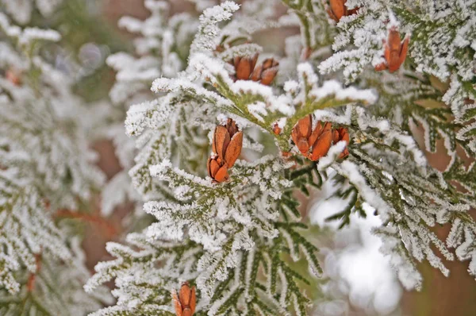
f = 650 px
Q: What's the overall length of the brown seed cone at (224, 150)?
A: 0.5 inches
Q: In this picture, how far from the camera is the brown seed cone at (224, 150)?
A: 5.2 inches
Q: How wide do my fingers need to spread to hold the brown seed cone at (224, 150)?
A: 0.2 inches
